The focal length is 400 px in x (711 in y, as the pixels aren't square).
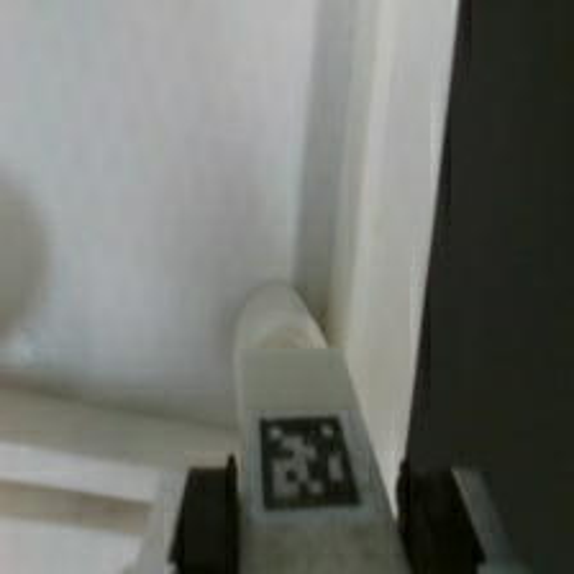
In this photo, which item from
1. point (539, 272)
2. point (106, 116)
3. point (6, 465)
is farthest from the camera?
point (539, 272)

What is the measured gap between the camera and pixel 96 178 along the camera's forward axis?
0.143 m

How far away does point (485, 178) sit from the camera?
0.568ft

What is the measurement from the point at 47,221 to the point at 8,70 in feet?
0.099

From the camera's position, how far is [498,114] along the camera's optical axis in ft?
0.563

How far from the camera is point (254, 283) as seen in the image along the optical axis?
0.157 meters

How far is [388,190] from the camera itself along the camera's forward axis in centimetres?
13.6

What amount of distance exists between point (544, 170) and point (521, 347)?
0.045 metres

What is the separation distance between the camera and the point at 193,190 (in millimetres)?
150

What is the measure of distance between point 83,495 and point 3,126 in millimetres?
75

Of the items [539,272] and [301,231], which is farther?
[539,272]

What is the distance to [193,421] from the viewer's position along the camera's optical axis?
156 mm

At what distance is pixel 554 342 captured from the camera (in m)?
0.187

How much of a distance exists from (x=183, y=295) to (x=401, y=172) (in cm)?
8.3

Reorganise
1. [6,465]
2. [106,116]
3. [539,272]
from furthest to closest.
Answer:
[539,272] → [106,116] → [6,465]

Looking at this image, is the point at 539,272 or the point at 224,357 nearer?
the point at 224,357

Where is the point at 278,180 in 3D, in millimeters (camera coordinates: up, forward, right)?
(22, 155, -5)

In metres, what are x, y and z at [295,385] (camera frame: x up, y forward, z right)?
(-0.014, 0.096, 0.001)

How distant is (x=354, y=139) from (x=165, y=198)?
0.070 meters

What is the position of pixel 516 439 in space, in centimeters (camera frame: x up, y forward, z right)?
(-4.1, 18.8, 10.4)

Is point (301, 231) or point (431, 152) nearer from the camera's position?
point (431, 152)

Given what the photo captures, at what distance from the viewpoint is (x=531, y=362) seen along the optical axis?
18.6 cm
